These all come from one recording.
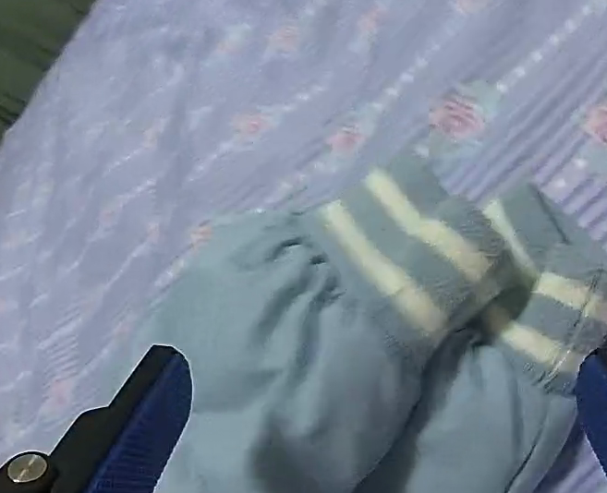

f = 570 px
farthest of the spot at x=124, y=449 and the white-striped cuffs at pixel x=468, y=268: white-striped cuffs at pixel x=468, y=268
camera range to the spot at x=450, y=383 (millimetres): 142
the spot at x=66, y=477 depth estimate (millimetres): 74
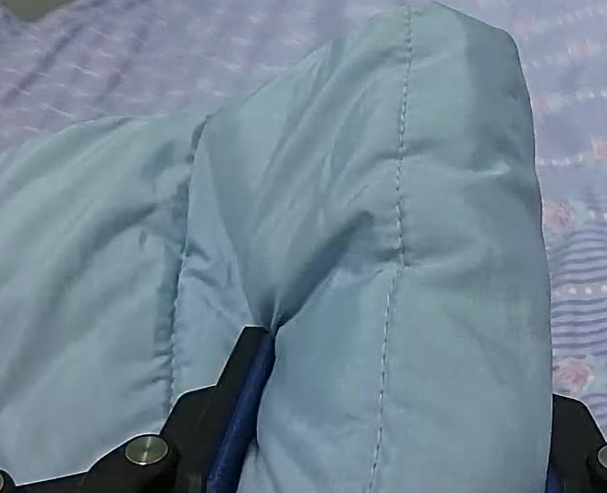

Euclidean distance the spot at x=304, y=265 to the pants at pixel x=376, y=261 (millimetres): 15
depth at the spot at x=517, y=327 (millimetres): 90
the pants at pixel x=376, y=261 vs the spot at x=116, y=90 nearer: pants at pixel x=376, y=261
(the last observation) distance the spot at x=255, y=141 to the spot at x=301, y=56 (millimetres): 501
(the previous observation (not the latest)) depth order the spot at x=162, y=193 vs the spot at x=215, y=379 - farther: spot at x=162, y=193
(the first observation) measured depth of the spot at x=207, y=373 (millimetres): 154
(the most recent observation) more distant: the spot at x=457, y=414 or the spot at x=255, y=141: spot at x=255, y=141
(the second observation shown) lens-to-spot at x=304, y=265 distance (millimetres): 110
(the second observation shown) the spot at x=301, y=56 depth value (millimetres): 598
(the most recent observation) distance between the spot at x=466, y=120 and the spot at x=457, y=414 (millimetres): 56
